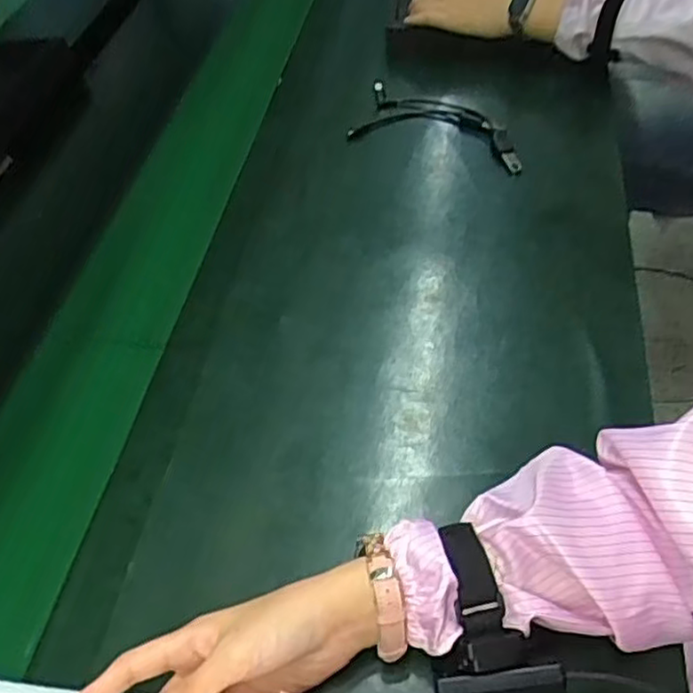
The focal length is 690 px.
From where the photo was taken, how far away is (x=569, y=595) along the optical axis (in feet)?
1.276

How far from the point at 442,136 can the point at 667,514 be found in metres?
0.507

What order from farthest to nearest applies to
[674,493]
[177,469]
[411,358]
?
1. [411,358]
2. [177,469]
3. [674,493]

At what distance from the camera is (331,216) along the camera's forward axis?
674 millimetres

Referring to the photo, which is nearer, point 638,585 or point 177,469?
point 638,585

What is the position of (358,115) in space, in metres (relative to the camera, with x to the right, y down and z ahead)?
(0.013, -0.256, 0.762)

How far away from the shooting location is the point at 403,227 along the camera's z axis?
26.11 inches

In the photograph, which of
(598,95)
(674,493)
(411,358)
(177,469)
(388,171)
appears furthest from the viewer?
(598,95)

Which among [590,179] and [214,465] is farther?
[590,179]

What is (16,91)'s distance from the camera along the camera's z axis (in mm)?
992

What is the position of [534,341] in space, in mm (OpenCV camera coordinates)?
(151, -4, 552)

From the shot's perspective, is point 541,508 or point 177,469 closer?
point 541,508

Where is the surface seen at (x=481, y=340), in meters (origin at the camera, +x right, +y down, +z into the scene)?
(0.110, -0.005, 0.558)

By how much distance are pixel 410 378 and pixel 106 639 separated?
279mm

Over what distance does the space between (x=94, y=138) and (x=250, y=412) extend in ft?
2.396

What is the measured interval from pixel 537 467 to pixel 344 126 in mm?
473

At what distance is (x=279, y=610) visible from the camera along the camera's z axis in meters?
0.370

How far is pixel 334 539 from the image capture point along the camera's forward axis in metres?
0.463

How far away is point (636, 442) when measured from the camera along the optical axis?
0.383 meters

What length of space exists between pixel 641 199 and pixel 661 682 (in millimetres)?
781

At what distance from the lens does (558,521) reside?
0.377 m

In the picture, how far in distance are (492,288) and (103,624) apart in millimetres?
394

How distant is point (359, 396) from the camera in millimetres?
537
